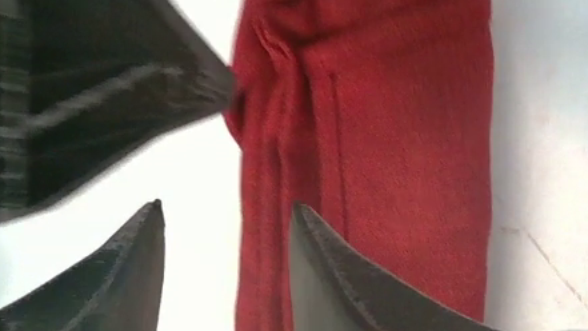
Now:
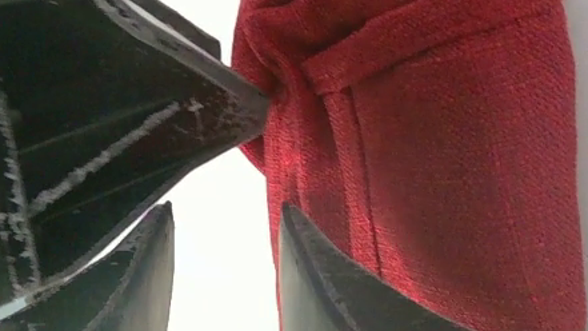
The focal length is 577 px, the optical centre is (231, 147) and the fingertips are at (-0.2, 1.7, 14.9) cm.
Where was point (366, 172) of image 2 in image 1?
[339, 143]
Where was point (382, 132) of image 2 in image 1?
[354, 112]
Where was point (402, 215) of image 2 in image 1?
[364, 181]
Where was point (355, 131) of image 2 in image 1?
[333, 108]
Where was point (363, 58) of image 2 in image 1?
[346, 52]
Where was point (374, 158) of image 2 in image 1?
[346, 132]
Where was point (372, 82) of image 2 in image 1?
[352, 71]
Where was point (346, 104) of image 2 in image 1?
[329, 86]
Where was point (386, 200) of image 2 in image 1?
[352, 168]
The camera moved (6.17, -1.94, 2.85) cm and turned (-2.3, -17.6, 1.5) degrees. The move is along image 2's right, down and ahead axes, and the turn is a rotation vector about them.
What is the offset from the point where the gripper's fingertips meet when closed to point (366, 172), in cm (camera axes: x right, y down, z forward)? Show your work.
Same point in image 1: (339, 143)
Lens distortion: small
Corrected for the turn = (339, 143) rotated by (2.3, 17.6, -1.5) degrees = (540, 112)
Shift in x = 540 − 366 = 174 px
Pixels from centre = 540 − 231 = 309 px
Depth = (focal length × move right − pixels from centre × move ahead) / shift = (577 × 6.17 − 309 × 2.85) / 174 = (3560.09 − 880.65) / 174 = 2679.44 / 174 = 15.4 cm
Right of the camera = (x − centre x) × depth / focal length = (366 − 231) × 15.4 / 577 = 3.6 cm
Down from the camera = (y − centre y) × depth / focal length = (172 − 147) × 15.4 / 577 = 0.7 cm
From the fingertips = (right, down, depth) − fingertips = (3.6, 0.7, 15.4) − (-0.2, 1.7, 14.9) = (3.8, -1.0, 0.5) cm
Between the fingers? maybe
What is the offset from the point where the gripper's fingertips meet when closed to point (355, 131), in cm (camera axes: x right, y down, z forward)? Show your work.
Same point in image 1: (333, 108)
Lens distortion: small
Corrected for the turn = (333, 108) rotated by (2.3, 17.6, -1.5) degrees = (532, 73)
Shift in x = 532 − 355 = 177 px
Pixels from centre = 532 − 231 = 301 px
Depth = (focal length × move right − pixels from centre × move ahead) / shift = (577 × 6.17 − 301 × 2.85) / 177 = (3560.09 − 857.85) / 177 = 2702.24 / 177 = 15.3 cm
Right of the camera = (x − centre x) × depth / focal length = (355 − 231) × 15.3 / 577 = 3.3 cm
Down from the camera = (y − centre y) × depth / focal length = (131 − 147) × 15.3 / 577 = -0.4 cm
From the fingertips = (right, down, depth) − fingertips = (3.3, -0.4, 15.3) − (-0.2, 1.7, 14.9) = (3.5, -2.1, 0.4) cm
Between the fingers? no
